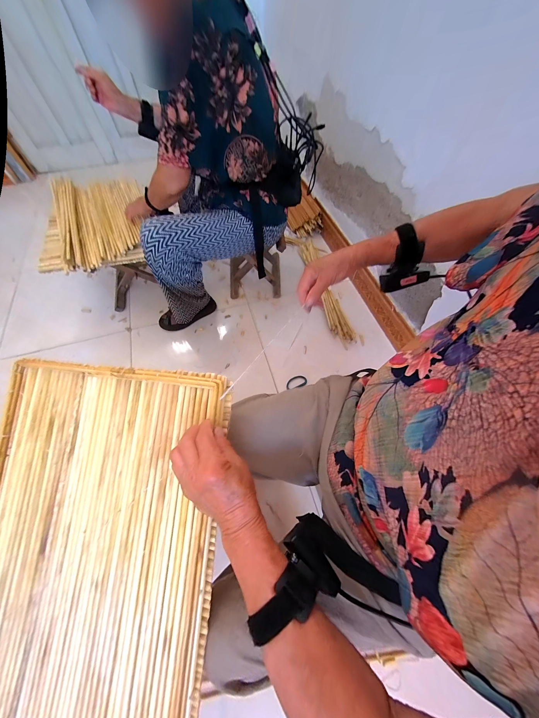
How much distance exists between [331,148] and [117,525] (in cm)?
126.6

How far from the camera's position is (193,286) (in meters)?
0.745

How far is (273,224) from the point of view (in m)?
0.741

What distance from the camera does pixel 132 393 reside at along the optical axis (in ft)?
1.153

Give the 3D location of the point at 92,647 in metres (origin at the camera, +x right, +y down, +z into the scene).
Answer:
(-0.219, 0.358, 0.292)

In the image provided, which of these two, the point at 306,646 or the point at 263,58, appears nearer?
the point at 306,646

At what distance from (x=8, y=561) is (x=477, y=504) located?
0.569 meters

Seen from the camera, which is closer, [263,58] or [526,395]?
[526,395]

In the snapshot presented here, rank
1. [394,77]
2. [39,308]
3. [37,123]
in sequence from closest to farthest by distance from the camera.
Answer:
[394,77] → [39,308] → [37,123]

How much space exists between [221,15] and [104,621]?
1015 millimetres

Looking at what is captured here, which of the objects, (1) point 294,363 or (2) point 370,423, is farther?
(1) point 294,363

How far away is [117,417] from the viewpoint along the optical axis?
0.350 metres

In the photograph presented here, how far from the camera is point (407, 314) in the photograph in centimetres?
79.0

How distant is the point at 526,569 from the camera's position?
4.72 inches

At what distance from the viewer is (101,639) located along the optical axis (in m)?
0.294

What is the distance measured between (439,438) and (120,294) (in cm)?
112.1

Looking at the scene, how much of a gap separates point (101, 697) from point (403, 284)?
679 mm

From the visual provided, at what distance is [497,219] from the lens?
28.3cm

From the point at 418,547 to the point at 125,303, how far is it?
113.5 cm

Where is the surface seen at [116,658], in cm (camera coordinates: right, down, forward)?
(-18.8, 36.7, 28.9)

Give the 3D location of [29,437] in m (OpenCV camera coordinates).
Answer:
(-0.370, 0.121, 0.364)

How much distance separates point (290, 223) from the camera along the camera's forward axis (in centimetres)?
114.1

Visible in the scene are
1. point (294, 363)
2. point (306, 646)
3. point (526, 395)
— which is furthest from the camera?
point (294, 363)
